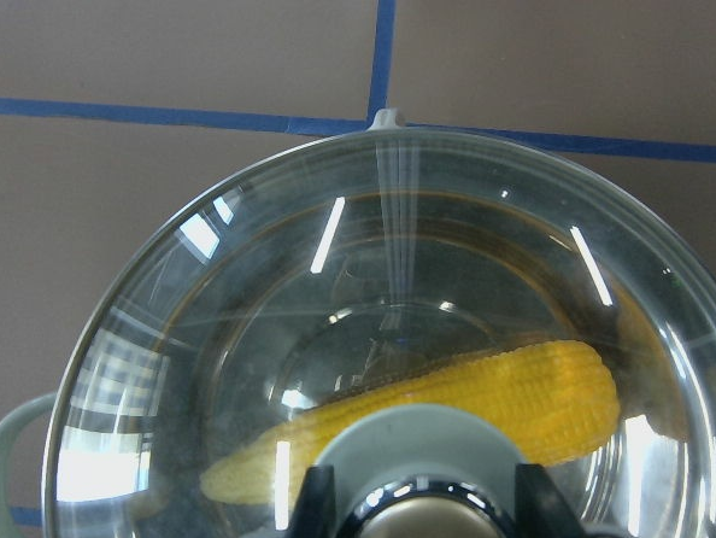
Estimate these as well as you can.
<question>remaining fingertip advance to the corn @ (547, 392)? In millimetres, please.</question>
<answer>That'd be 64 mm.</answer>
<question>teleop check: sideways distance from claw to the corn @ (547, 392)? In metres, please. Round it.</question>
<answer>Roughly 0.05 m to the right.</answer>
